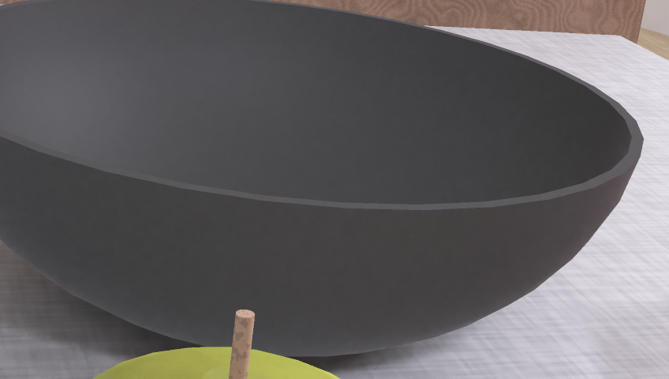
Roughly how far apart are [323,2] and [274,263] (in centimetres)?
42.2

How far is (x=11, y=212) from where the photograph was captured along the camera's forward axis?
28.2 centimetres

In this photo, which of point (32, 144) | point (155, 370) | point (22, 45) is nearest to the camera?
point (155, 370)

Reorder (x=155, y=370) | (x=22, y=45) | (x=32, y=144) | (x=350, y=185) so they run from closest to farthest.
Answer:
(x=155, y=370) → (x=32, y=144) → (x=22, y=45) → (x=350, y=185)

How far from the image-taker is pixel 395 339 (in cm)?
29.7

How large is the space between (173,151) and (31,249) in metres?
0.121

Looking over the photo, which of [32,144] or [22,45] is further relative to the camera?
[22,45]

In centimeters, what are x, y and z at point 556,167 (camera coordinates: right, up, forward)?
(6.2, 0.6, 37.2)

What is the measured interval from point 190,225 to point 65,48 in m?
0.151

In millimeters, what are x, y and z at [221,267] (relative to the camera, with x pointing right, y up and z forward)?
(-23, -16, 265)

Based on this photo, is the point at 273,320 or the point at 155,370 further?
the point at 273,320

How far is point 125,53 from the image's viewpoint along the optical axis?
40.7 centimetres

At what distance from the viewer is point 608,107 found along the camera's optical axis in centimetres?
35.7

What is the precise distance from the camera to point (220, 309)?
27.7 cm

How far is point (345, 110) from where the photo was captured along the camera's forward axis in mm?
421

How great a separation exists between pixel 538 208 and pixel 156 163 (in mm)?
158

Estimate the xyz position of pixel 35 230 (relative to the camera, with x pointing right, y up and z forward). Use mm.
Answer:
(-63, -9, 280)

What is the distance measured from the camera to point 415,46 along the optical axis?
0.417 m

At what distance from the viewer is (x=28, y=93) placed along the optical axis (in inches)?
14.91

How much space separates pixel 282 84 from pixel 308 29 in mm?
19

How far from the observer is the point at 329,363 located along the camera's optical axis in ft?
1.056

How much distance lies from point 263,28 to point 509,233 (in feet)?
0.560

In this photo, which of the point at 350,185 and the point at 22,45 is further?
the point at 350,185
